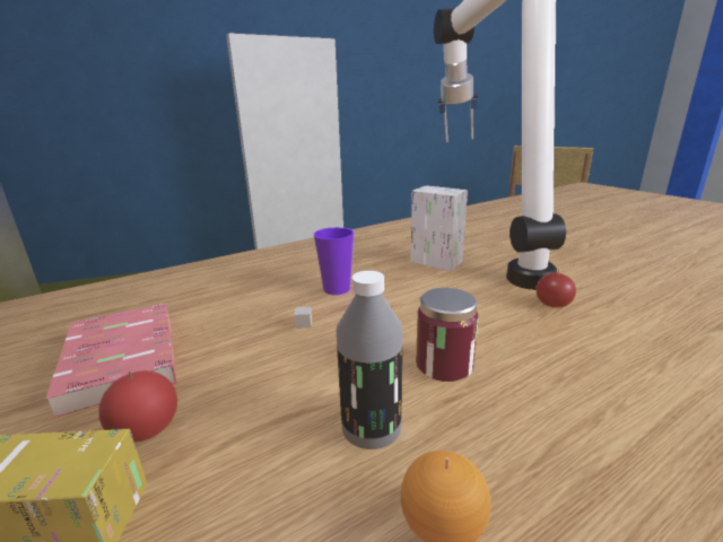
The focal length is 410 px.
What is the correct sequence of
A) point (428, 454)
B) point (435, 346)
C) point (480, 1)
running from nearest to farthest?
point (428, 454)
point (435, 346)
point (480, 1)

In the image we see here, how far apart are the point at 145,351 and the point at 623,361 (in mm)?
654

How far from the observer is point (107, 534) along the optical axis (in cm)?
33.0

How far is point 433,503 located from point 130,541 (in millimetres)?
258

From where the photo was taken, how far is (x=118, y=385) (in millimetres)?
428

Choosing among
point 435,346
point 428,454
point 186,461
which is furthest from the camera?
point 435,346

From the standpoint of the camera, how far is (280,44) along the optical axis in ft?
6.91

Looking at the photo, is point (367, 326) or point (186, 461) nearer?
point (367, 326)

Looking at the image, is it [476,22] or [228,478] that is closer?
[228,478]

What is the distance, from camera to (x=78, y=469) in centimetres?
32.8

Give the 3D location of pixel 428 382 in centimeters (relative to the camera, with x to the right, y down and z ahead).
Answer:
(8.7, 14.4, 52.6)

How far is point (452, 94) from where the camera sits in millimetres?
987

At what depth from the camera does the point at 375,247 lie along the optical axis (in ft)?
3.30

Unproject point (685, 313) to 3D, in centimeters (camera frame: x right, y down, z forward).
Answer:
(53.4, 7.0, 67.1)

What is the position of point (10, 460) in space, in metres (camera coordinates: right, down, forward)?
(-0.292, 0.157, 0.338)

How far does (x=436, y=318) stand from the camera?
493 millimetres

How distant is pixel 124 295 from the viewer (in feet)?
2.60

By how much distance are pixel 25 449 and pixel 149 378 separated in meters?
0.12

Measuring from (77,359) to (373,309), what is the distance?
432mm

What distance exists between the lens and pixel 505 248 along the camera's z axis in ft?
3.19

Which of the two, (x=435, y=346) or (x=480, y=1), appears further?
(x=480, y=1)

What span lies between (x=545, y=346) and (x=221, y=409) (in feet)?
1.49

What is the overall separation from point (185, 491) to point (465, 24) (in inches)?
37.71
